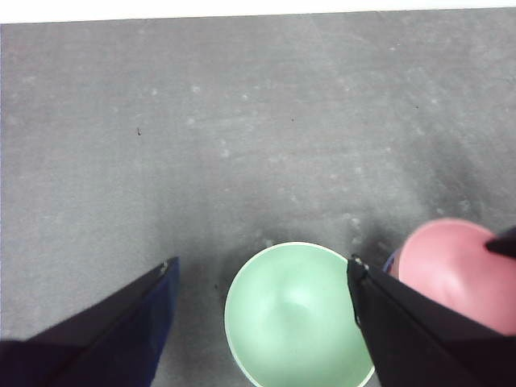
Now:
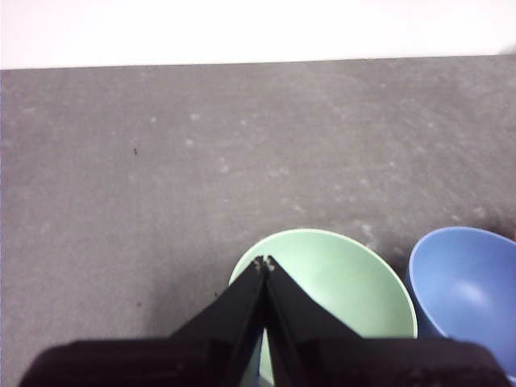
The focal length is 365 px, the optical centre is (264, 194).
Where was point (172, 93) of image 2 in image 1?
[172, 58]
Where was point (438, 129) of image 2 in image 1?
[440, 107]
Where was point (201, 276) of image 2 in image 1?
[203, 269]
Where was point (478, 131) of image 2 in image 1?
[480, 110]
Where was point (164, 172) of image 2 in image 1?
[167, 157]
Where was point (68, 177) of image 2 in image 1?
[75, 162]
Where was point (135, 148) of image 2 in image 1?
[137, 128]
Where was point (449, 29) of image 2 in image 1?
out of view
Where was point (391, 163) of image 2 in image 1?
[388, 148]
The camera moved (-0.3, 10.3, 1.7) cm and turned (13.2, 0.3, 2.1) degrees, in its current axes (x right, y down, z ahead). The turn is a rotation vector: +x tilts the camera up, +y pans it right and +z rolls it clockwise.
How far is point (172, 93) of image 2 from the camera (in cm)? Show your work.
Same point in image 1: (172, 58)
Lens distortion: small
Corrected for the turn = (172, 58) rotated by (-13.2, -0.3, -2.1) degrees = (172, 151)
Parallax in y = 151 - 93 = 58 px
Pixels from centre = 151 - 194 = -43 px
Depth = (focal length · move down - pixels from centre · move ahead) / parallax = (365 · 10.3 - (-43) · 1.7) / 58 = (3759.5 - (-73.1)) / 58 = 3832.6 / 58 = 66.1 cm
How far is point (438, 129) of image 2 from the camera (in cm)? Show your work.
Same point in image 1: (440, 107)
Lens distortion: small
Corrected for the turn = (440, 107) rotated by (-13.2, -0.3, -2.1) degrees = (431, 187)
Parallax in y = 187 - 129 = 58 px
Pixels from centre = 187 - 194 = -7 px
Depth = (focal length · move down - pixels from centre · move ahead) / parallax = (365 · 10.3 - (-7) · 1.7) / 58 = (3759.5 - (-11.9)) / 58 = 3771.4 / 58 = 65.0 cm
